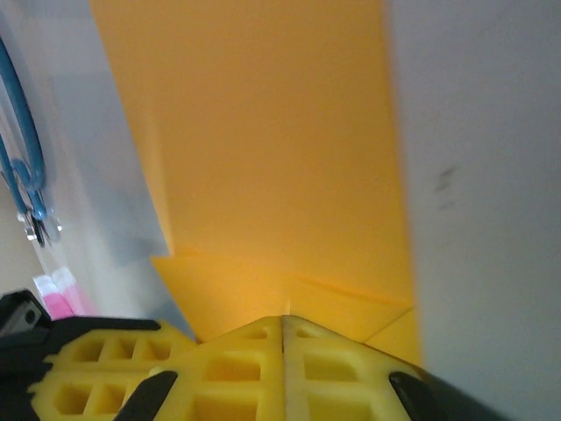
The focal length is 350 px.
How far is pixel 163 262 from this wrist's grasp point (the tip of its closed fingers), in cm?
7.1

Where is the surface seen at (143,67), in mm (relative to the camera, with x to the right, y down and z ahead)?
(-42, -44, 106)

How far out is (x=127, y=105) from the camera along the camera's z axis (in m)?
0.124

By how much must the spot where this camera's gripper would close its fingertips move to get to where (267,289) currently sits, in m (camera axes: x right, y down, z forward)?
(-0.004, -0.012, 0.001)

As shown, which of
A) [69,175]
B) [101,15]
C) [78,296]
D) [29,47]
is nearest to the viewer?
[101,15]

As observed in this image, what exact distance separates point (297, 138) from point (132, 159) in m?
0.092

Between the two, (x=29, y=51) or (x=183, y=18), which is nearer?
(x=183, y=18)

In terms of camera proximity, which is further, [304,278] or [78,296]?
[78,296]

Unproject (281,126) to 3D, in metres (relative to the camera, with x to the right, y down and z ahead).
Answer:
(0.001, -0.017, 0.071)

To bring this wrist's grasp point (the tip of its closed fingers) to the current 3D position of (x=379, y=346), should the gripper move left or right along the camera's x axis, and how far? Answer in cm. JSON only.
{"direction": "right", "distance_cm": 2.0}

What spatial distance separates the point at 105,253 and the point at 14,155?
0.270 meters

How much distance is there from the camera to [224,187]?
0.094 m

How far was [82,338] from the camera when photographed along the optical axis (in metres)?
0.131

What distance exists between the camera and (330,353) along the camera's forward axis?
71mm

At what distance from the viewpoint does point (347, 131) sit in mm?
60

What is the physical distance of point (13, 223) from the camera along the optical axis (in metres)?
0.619

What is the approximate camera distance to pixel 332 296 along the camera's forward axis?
7.6cm

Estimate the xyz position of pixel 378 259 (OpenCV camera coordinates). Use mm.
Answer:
(19, 9, 64)

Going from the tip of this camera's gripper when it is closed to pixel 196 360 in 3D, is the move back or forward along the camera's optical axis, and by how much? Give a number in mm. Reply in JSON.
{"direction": "back", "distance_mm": 26}

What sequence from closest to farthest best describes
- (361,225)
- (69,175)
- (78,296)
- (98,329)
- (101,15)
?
(361,225) → (101,15) → (98,329) → (69,175) → (78,296)

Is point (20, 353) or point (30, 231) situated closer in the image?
point (20, 353)

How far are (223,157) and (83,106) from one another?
0.359ft

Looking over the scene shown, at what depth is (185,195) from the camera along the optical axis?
113mm

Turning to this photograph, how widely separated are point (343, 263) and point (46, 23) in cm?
18.0

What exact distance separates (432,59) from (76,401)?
0.462ft

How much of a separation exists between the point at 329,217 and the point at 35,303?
160 millimetres

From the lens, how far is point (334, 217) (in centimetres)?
6.9
